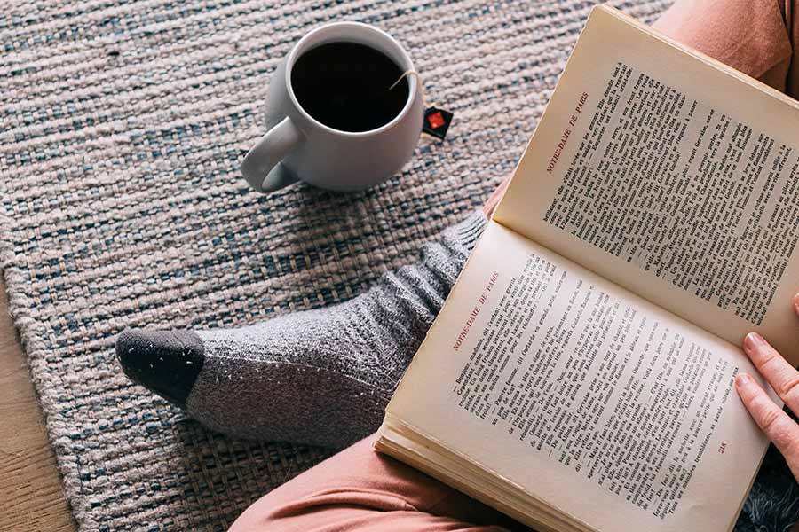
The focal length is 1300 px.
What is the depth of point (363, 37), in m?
0.805
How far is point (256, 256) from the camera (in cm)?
88.3
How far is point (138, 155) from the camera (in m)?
0.892
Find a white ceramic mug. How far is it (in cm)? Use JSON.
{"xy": [327, 143], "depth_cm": 78.4}
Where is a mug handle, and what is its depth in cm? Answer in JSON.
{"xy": [271, 158], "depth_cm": 78.2}
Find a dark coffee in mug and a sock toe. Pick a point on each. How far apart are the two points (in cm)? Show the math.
Dark coffee in mug: pixel (349, 86), depth ~ 82.1 cm
Sock toe: pixel (162, 361), depth ~ 78.5 cm
Difference across the image ~ 20.5 cm
Depth difference = 82.1 - 78.5 = 3.6 cm
Total distance = sqrt(difference across the image**2 + depth difference**2) = sqrt(20.5**2 + 3.6**2) = 20.8 cm
